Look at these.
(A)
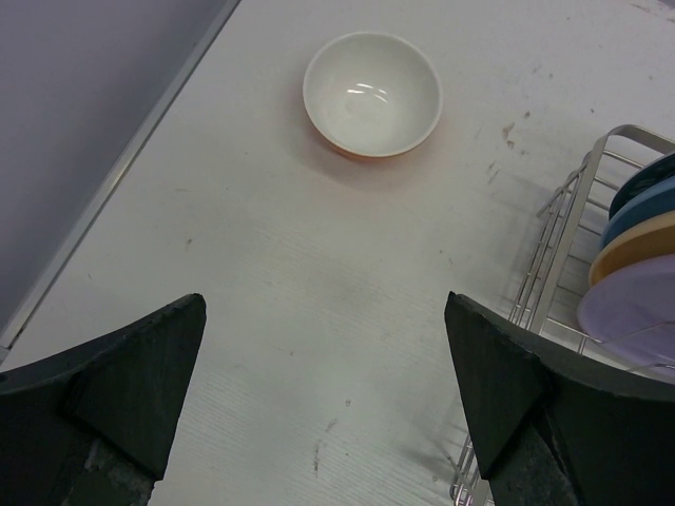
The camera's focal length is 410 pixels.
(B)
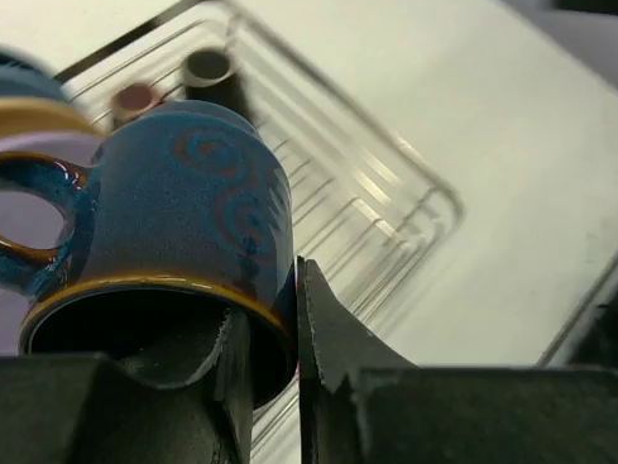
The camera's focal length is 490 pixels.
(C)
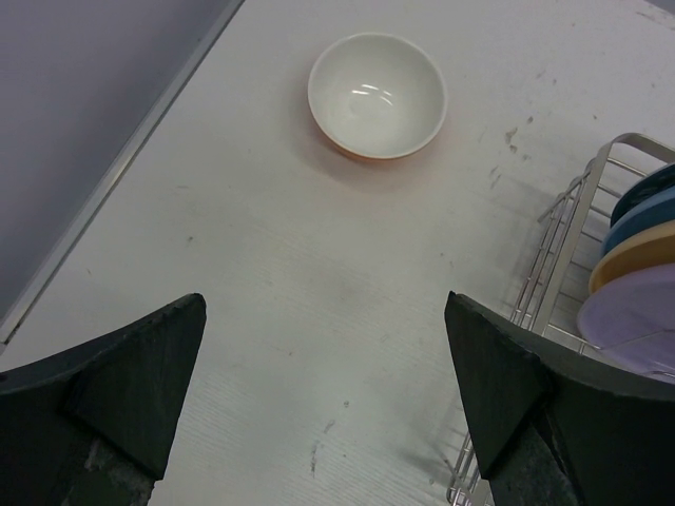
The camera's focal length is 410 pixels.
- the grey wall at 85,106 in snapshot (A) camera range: 35.1 centimeters
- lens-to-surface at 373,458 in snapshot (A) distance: 32.9 centimeters
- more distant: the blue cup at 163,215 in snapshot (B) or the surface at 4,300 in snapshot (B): The surface at 4,300 in snapshot (B)
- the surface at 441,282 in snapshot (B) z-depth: 47.8 centimeters
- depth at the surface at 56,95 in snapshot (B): 31.3 centimeters
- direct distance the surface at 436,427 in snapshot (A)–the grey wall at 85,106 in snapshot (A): 40.4 centimeters
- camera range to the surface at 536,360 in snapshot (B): 46.3 centimeters
